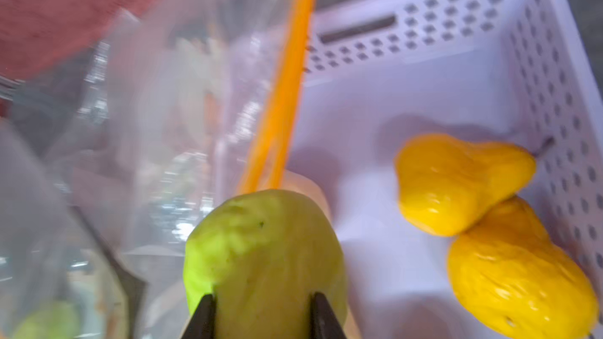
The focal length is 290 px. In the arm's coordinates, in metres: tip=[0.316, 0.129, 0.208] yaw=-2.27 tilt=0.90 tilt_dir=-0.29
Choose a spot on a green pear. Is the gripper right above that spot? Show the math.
Green pear: pixel (261, 241)
Where the gripper would land: (266, 314)
Offset right in the image ~ 0.002 m
Offset up in the image ~ 0.021 m
Image right, in the arm's axes = (cos(yaw), sin(yaw)) = (cos(-2.27), sin(-2.27)) = (-0.644, -0.765)
Image up, in the arm's axes = (-sin(yaw), cos(yaw)) = (0.765, -0.644)
Move = offset right * image right + offset up * image up = 0.002 * (-0.644, -0.765) + 0.021 * (0.765, -0.644) = (0.015, -0.015) m
Target = tip + move = (0.316, 0.129) + (0.015, -0.015) = (0.331, 0.114) m
Length of the move = sqrt(0.015**2 + (-0.015)**2) = 0.021 m
Lined up (within 0.02 m)? 0.021 >= 0.02, so no
